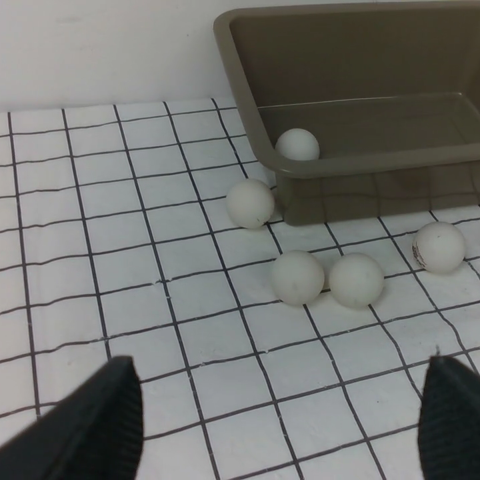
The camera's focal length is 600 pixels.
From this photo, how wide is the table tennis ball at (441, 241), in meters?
Roughly 0.040 m.
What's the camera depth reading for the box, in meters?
Roughly 0.638 m.
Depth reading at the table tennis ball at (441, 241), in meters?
Roughly 0.461 m.
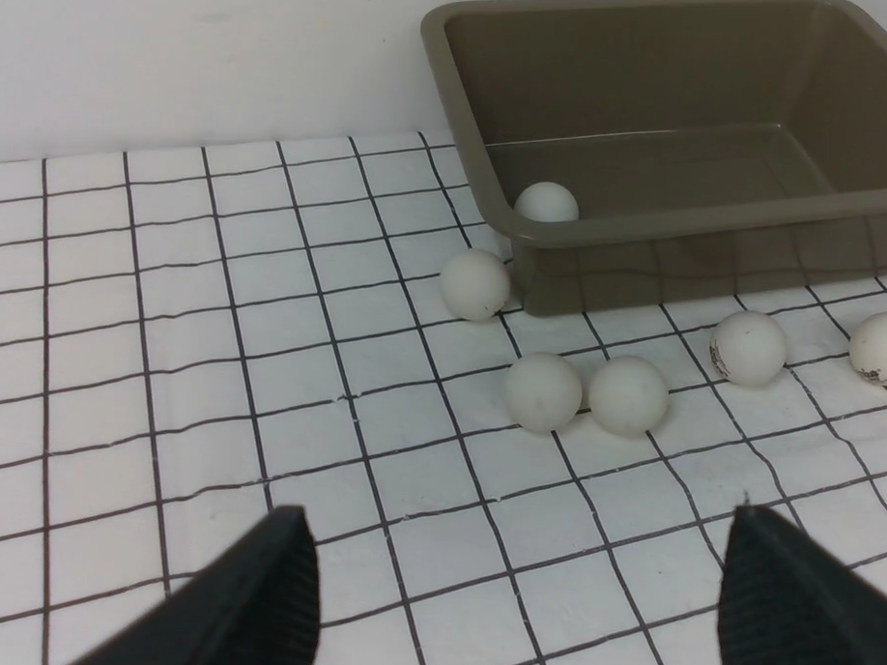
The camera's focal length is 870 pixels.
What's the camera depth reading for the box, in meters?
Roughly 0.640 m.
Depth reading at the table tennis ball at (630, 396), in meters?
Roughly 0.433 m.
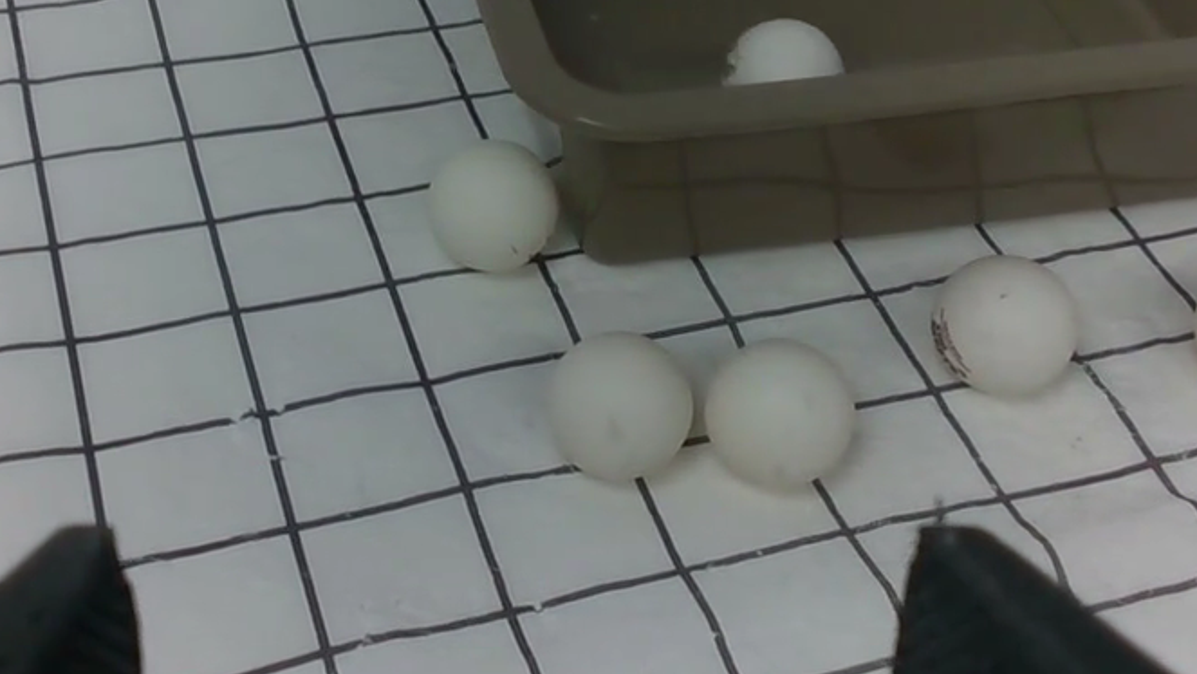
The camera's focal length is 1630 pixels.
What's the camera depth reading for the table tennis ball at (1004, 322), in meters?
Roughly 0.462 m.
